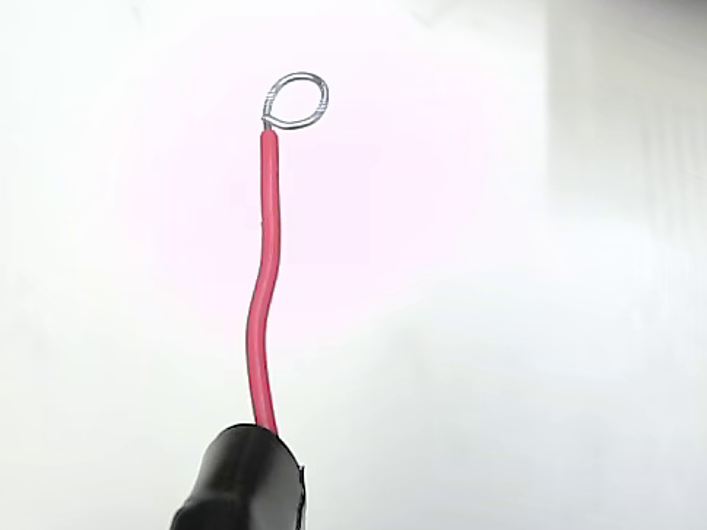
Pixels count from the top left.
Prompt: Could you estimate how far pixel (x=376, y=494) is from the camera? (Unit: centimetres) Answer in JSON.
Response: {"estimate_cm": 26.6}

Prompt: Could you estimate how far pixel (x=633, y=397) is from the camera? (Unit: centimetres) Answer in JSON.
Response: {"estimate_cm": 27.1}

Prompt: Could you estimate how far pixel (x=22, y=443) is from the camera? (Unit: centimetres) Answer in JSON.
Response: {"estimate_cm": 28.1}

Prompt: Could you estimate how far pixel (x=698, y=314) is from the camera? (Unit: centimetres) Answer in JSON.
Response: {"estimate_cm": 28.1}

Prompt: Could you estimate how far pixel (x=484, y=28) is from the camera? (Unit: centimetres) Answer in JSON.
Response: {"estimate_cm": 34.0}

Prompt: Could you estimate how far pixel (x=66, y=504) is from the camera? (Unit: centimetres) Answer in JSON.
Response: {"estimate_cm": 27.1}

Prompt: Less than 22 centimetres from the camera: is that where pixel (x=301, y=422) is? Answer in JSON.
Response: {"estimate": false}

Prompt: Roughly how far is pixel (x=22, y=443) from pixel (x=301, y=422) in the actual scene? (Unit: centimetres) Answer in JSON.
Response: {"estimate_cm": 8.5}

